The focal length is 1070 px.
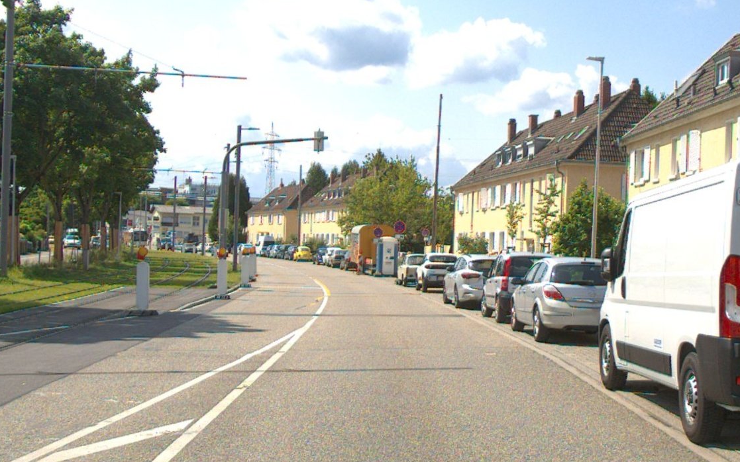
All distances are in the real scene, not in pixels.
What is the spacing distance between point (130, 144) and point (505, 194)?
24298mm

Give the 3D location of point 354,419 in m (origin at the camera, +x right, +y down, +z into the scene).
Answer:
(-0.14, 1.60, 9.47)

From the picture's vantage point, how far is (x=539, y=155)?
6376 cm

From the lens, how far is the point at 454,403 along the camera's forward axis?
10485 millimetres

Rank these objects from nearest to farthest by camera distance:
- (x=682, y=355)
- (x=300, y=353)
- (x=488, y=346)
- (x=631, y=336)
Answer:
(x=682, y=355)
(x=631, y=336)
(x=300, y=353)
(x=488, y=346)

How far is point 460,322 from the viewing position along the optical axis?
22.9 metres

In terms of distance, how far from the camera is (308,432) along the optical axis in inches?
351

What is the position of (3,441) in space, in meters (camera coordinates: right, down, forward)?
(-2.84, 1.56, 8.39)

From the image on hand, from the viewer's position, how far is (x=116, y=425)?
29.7 ft

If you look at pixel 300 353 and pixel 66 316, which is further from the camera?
pixel 66 316

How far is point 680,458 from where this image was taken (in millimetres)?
7763

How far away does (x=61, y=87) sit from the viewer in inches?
1861

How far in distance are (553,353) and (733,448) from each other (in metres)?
7.46

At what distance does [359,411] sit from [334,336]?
8.97 metres

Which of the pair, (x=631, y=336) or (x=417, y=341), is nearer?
(x=631, y=336)

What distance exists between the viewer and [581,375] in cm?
1294

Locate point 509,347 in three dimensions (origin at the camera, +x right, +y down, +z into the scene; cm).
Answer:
(220, 174, 1671)

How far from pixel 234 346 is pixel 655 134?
29.4m

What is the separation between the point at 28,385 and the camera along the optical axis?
11619 mm

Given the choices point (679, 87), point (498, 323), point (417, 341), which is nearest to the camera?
point (417, 341)

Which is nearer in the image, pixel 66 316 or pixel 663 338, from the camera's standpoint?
pixel 663 338

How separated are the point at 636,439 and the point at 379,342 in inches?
366

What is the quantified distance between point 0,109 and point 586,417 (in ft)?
130
